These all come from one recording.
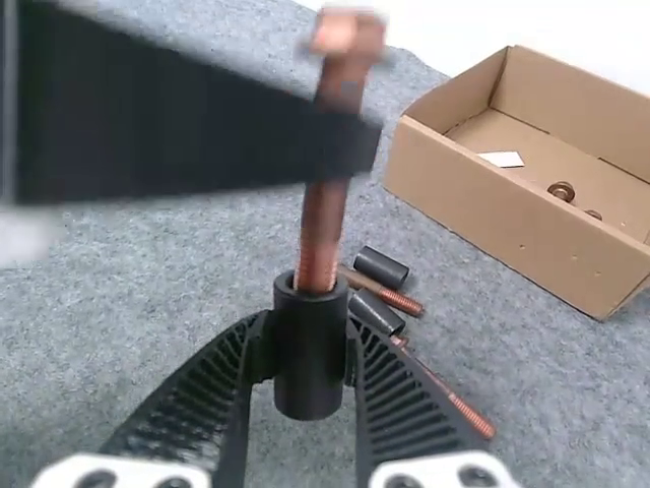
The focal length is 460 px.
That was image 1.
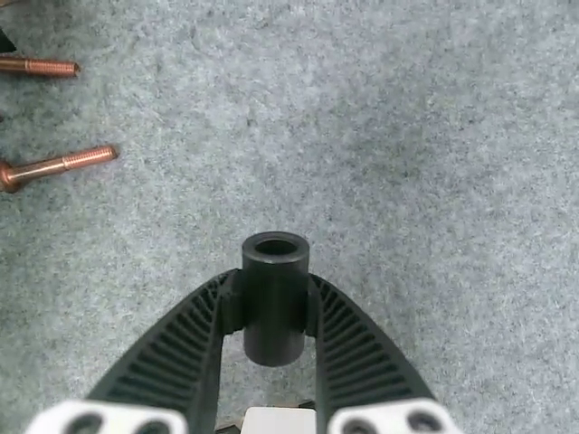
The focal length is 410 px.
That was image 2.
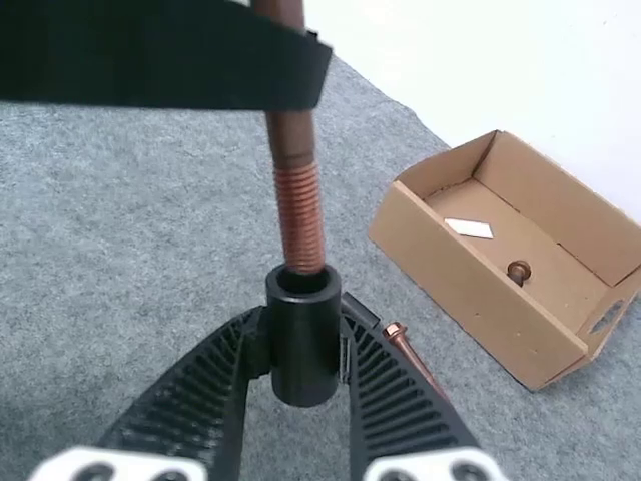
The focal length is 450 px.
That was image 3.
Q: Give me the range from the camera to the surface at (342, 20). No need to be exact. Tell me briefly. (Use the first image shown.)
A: 10 centimetres.
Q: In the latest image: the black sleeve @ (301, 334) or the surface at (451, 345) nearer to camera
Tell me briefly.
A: Should be the black sleeve @ (301, 334).
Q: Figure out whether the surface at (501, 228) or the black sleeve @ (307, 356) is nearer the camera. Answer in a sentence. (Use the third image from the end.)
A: Pretty sure it's the black sleeve @ (307, 356).
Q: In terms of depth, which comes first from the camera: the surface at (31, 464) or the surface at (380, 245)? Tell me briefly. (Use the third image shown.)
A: Looks like the surface at (31, 464).
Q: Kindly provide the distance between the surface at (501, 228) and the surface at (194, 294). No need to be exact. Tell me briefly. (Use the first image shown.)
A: Estimated: 21 centimetres.
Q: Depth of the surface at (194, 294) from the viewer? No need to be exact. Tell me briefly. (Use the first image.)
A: Estimated at 29 centimetres.
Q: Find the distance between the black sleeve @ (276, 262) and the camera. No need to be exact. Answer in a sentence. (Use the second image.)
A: It's about 11 centimetres away.
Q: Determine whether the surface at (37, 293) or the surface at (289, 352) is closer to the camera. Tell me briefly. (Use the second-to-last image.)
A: Looks like the surface at (289, 352).
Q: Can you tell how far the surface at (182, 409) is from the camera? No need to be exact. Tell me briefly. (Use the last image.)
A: About 9 centimetres.
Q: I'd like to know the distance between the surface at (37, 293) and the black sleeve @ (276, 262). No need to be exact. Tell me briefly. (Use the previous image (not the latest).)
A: Just about 22 centimetres.
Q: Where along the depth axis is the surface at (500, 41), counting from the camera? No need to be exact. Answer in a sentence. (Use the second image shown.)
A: The depth is 27 centimetres.
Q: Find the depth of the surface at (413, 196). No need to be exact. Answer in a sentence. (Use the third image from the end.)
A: It's 36 centimetres away.
